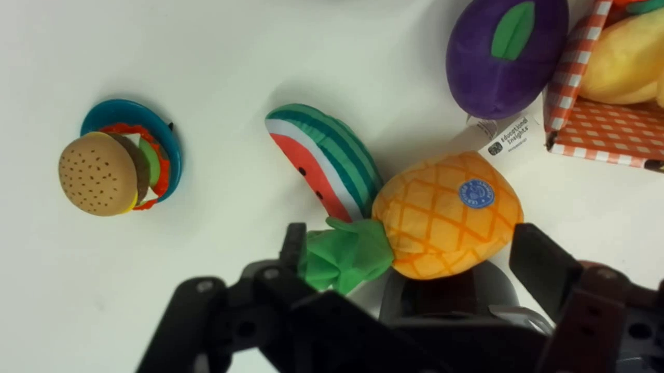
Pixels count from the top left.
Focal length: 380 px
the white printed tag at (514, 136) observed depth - 284 mm
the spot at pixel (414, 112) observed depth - 295 mm
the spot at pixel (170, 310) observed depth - 99 mm
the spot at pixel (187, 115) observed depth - 332 mm
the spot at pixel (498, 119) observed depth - 259 mm
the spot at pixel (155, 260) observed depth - 396 mm
